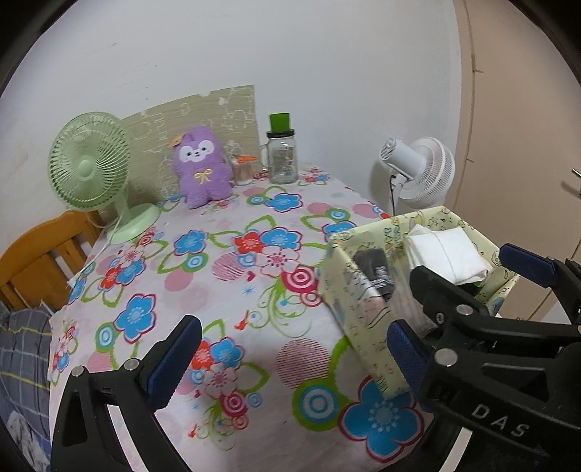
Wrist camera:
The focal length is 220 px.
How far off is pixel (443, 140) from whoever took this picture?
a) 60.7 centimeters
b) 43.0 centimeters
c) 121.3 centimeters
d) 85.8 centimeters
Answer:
d)
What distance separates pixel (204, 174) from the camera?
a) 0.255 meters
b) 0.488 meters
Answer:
b)
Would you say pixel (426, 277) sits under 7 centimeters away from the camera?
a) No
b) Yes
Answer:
a)
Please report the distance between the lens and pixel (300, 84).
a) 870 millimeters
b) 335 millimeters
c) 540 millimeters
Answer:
c)
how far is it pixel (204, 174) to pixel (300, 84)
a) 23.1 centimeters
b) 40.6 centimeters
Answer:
b)
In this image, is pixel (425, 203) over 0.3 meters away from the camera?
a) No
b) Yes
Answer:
b)
